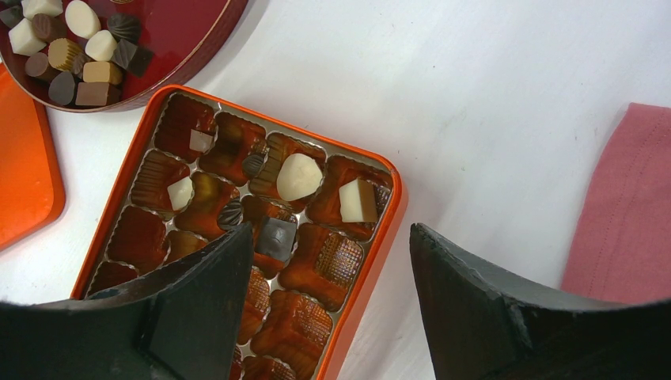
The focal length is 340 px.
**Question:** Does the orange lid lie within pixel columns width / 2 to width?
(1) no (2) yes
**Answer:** 1

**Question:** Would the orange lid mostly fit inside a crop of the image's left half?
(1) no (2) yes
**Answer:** 2

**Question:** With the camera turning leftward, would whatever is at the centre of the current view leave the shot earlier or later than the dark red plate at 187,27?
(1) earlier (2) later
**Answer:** 1

